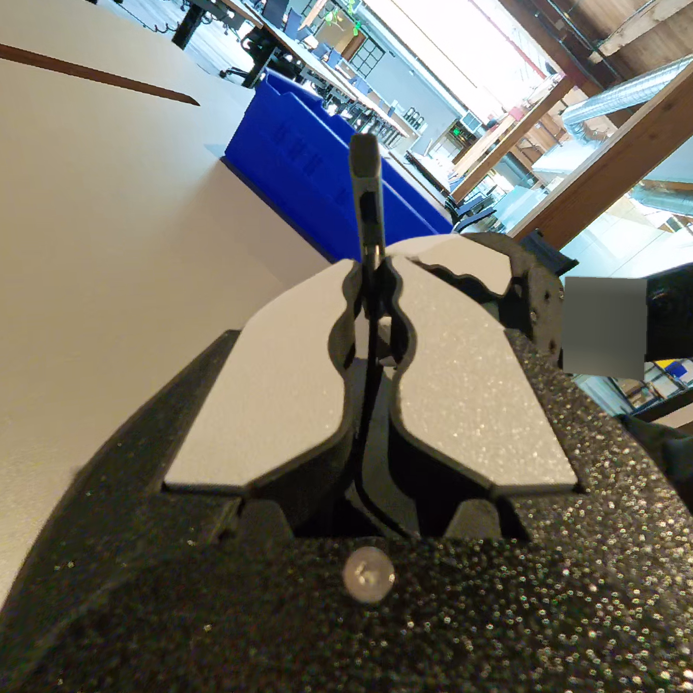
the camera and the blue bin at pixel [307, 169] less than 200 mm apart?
No
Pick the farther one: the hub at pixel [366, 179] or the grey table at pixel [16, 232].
The farther one is the grey table.
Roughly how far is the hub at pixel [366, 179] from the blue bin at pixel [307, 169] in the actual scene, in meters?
About 0.347 m.
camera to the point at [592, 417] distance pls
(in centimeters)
7.5 cm, roughly.
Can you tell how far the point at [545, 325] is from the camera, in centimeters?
I'd say 23.0 cm.
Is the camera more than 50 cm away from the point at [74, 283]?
No
